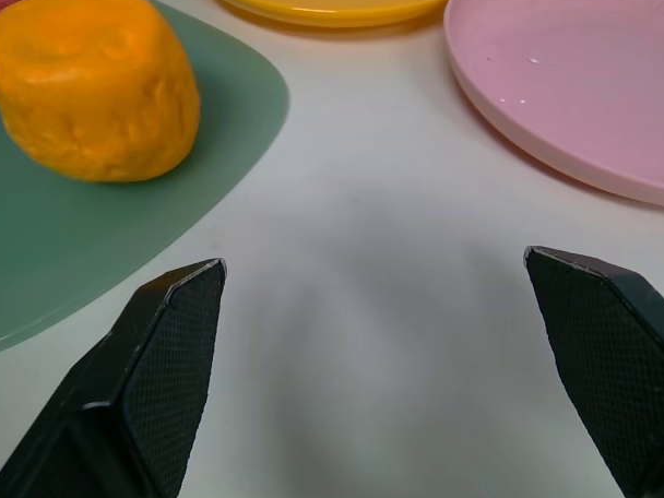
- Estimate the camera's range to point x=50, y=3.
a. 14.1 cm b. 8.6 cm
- a
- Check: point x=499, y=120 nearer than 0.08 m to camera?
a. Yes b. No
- b
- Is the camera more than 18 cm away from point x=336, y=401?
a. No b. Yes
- a
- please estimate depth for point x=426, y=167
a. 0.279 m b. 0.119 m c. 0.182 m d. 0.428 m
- c
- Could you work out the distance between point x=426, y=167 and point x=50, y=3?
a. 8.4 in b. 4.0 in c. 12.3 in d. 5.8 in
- d
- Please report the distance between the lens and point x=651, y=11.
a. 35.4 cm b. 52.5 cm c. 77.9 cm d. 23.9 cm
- d
